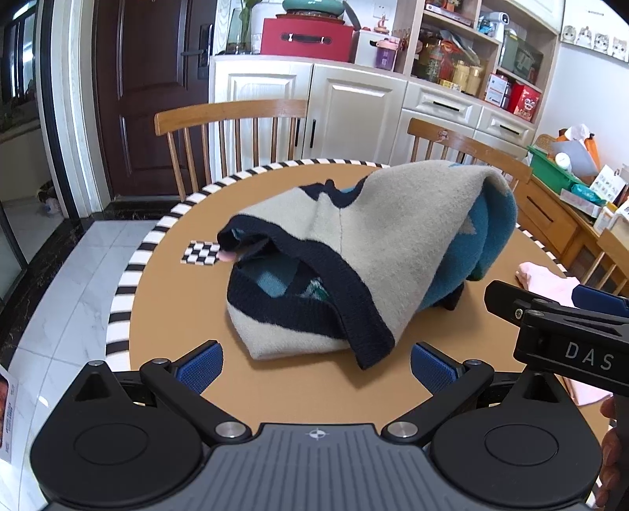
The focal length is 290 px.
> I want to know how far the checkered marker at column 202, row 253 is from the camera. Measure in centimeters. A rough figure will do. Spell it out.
Forty-one centimetres.
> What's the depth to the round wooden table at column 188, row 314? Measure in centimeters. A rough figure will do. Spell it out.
Thirty-two centimetres.
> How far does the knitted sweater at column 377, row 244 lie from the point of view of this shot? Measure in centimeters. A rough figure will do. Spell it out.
Thirty-two centimetres.
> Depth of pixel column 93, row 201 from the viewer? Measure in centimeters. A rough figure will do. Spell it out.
One hundred fifty-six centimetres.
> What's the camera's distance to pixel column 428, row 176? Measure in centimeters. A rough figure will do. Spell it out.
Twenty-nine centimetres.
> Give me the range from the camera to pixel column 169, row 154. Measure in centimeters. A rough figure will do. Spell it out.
One hundred sixty-two centimetres.
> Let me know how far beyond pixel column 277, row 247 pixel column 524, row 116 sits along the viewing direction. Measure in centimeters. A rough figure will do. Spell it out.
Seventy-seven centimetres.
